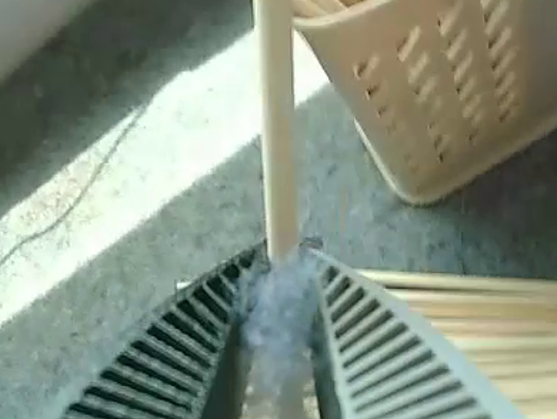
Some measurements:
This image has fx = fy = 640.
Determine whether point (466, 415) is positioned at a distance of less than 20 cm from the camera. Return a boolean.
True
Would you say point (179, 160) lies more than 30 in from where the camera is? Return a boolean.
False
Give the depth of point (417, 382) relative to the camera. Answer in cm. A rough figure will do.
It's 10 cm away.
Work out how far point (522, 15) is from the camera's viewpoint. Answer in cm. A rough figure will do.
It's 22 cm away.
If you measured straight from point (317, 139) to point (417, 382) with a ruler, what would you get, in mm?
My estimate is 272 mm.
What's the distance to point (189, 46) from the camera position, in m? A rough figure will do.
It's 0.42 m away.
